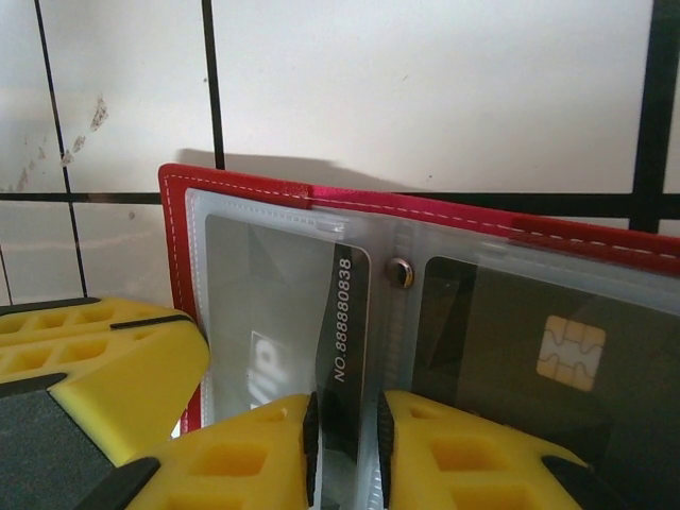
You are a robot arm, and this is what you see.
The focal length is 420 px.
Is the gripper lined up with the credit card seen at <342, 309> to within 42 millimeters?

yes

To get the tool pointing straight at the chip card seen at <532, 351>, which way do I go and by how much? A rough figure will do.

right: 31 millimeters; up: 26 millimeters

